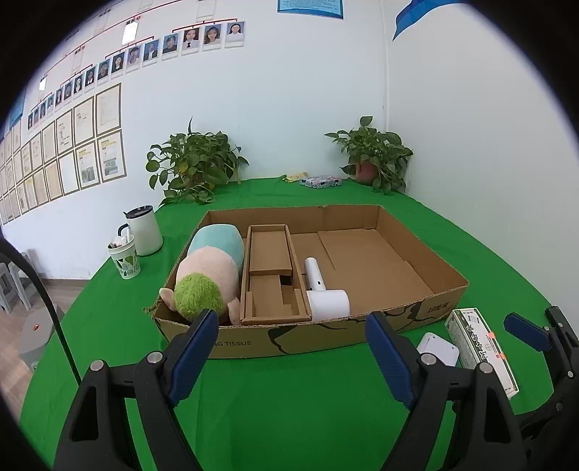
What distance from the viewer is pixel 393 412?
17.9cm

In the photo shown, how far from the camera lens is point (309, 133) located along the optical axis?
1.122m

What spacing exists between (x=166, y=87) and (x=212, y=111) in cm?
35.7

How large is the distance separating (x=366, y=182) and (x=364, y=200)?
0.302 meters

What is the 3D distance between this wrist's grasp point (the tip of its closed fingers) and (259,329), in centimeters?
10.7

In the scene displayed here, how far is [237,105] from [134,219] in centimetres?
91.6

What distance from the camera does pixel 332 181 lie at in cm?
104.4

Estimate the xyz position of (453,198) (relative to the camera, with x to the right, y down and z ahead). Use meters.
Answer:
(0.657, -0.207, 0.705)

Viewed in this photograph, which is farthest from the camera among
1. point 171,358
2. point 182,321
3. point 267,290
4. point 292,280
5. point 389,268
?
point 389,268

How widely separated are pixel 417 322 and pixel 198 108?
1329 millimetres

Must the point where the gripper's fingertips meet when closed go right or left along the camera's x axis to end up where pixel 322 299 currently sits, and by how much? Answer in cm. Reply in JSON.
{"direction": "right", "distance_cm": 3.9}

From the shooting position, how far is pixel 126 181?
3.559 ft

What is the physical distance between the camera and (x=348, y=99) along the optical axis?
102.9 cm

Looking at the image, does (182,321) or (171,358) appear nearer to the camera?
(171,358)

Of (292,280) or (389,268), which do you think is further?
(389,268)

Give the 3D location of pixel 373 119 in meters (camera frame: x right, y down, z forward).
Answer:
(0.494, -0.784, 1.095)

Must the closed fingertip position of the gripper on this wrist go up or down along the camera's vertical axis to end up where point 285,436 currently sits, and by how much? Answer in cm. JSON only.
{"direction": "down", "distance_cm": 15.5}

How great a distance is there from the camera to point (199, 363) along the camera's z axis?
8.3cm

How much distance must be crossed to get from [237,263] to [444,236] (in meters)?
0.638

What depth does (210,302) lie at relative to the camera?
23.3cm

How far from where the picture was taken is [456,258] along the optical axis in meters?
0.468

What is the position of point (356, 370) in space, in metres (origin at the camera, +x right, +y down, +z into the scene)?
(0.081, 0.149, 0.237)

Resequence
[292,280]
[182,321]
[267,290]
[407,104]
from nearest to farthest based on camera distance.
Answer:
[182,321], [267,290], [292,280], [407,104]

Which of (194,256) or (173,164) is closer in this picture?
(194,256)

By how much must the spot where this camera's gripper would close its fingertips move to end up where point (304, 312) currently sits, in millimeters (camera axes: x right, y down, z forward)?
(14, 36, 114)

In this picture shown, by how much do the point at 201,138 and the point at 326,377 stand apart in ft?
3.626

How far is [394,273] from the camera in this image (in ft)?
1.324
